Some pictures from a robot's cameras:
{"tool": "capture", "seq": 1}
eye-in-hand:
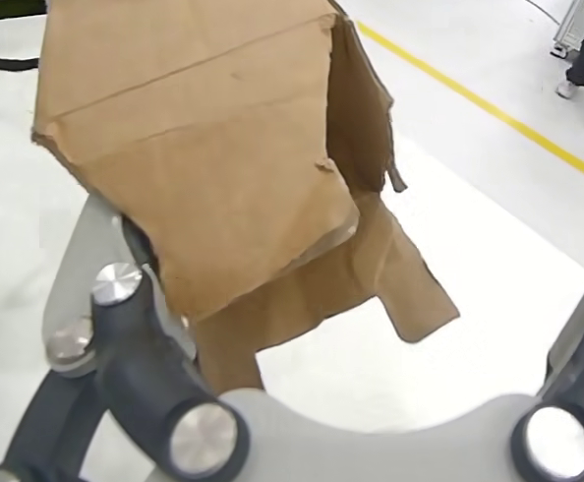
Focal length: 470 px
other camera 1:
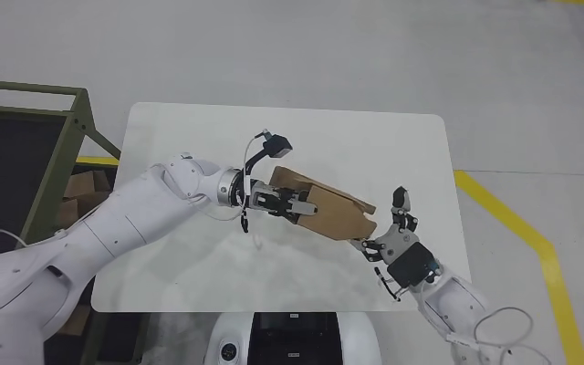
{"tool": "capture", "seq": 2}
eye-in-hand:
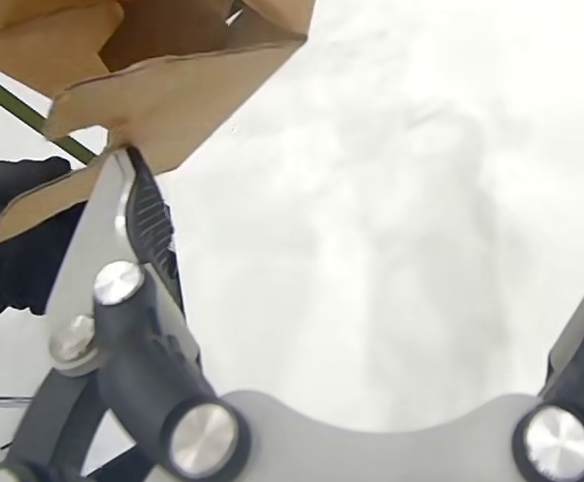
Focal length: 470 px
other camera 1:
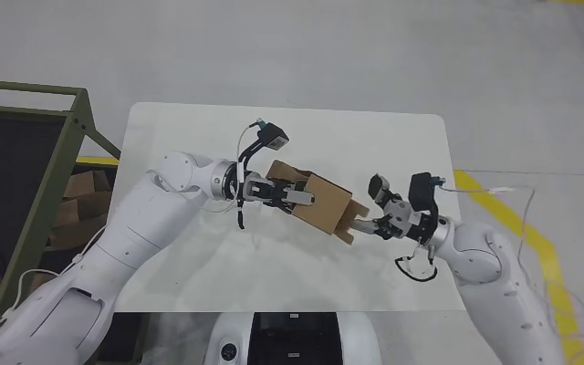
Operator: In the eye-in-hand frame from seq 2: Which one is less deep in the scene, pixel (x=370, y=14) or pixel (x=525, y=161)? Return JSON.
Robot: {"estimate": "pixel (x=525, y=161)"}
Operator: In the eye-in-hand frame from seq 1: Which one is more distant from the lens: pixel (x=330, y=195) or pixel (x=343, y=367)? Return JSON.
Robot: {"estimate": "pixel (x=343, y=367)"}
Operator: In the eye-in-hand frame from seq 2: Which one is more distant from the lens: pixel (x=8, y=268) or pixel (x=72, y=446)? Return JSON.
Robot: {"estimate": "pixel (x=8, y=268)"}
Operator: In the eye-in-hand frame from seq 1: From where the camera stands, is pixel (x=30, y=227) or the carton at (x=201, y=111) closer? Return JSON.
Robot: {"estimate": "carton at (x=201, y=111)"}
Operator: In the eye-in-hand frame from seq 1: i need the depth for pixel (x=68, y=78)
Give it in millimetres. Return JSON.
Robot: {"estimate_mm": 136}
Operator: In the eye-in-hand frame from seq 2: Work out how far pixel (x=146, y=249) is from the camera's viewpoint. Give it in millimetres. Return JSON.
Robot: {"estimate_mm": 104}
